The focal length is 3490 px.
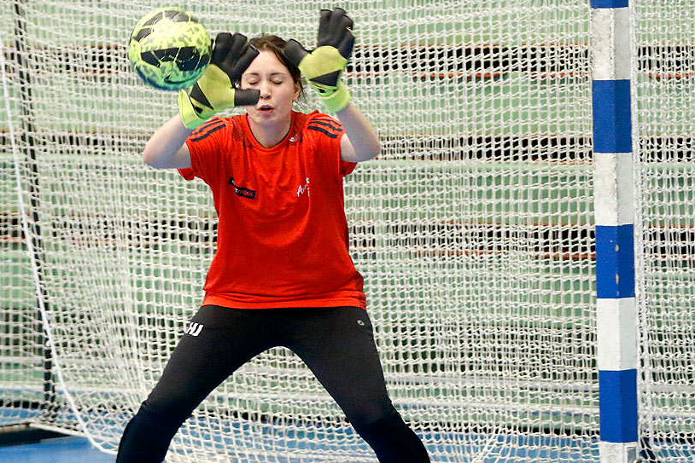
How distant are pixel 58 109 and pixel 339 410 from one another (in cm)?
192

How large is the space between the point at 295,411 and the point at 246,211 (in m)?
5.16

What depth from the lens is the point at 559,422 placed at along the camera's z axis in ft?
51.9

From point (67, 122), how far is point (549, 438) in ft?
8.70

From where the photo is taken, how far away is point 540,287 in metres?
15.2

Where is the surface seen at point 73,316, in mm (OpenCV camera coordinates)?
(-1376, 429, 17530)

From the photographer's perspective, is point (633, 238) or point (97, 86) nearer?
point (633, 238)

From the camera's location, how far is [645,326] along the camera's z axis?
13.2m

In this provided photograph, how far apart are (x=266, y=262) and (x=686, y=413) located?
309 centimetres

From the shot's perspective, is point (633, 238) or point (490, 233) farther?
point (490, 233)

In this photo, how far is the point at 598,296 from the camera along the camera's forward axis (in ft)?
40.1

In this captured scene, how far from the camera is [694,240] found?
14.0 m

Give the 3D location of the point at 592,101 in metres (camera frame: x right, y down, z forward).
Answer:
(0.89, -0.47, 12.71)

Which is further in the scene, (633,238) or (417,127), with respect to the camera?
(417,127)

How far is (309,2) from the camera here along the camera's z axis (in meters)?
15.6

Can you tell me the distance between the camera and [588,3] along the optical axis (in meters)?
14.0

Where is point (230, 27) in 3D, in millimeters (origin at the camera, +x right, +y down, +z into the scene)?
(-551, -959, 16375)

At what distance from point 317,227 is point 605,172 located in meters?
1.14

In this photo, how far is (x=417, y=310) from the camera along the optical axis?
50.1 ft

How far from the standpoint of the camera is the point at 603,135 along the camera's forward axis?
40.0 ft

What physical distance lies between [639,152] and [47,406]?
210 inches
